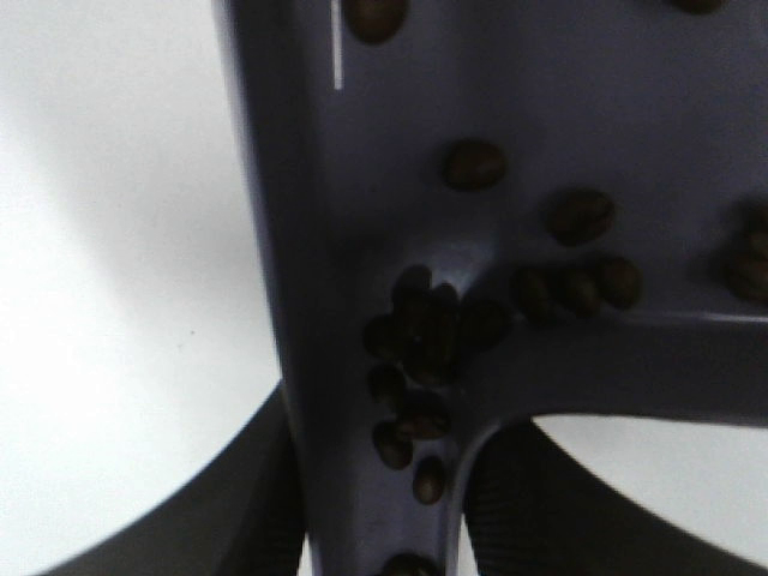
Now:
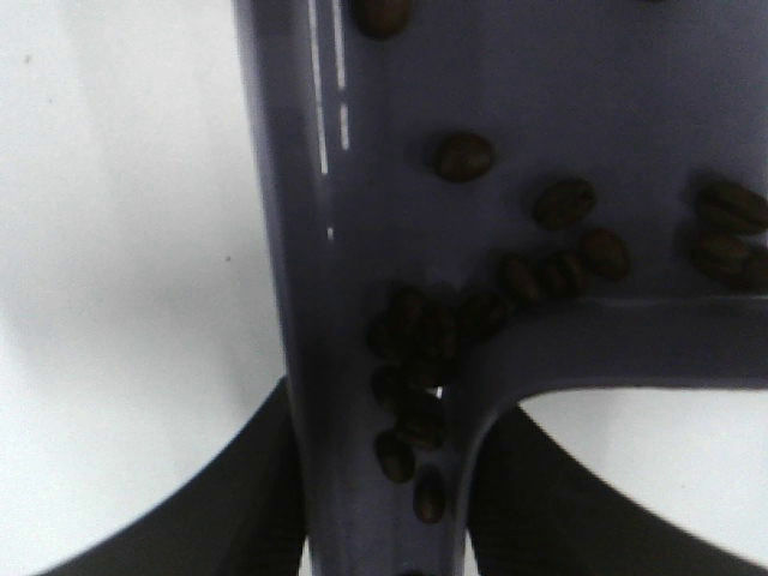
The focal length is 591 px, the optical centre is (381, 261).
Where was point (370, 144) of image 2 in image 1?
moved
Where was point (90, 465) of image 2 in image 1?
[26, 234]
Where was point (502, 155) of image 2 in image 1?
moved
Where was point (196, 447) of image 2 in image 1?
[125, 193]
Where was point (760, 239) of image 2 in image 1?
out of view
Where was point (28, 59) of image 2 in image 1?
out of view
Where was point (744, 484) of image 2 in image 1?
out of view
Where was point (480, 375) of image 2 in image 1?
on the gripper
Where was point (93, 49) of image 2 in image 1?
out of view
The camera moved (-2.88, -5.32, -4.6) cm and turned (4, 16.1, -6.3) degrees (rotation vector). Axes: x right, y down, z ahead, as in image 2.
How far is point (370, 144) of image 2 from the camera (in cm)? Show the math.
Match in image 1: it moved, so can't triangulate
Depth by eye ≈ 9.8 cm
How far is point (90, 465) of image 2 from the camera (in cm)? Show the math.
Match in image 1: (26, 234)
Lens distortion: small
With the camera's turn undone = (26, 234) rotated by (-4, -16.1, 6.3) degrees = (-248, 215)
Shift in x = -248 - 90 = -338 px
Pixels from centre = -248 - 381 = -629 px
Depth = (focal length × move right - pixels from centre × move ahead) / shift = (591 × (-2.88) - (-629) × (-4.6)) / (-338) = (-1702.08 - 2893.4) / (-338) = -4595.48 / (-338) = 13.6 cm
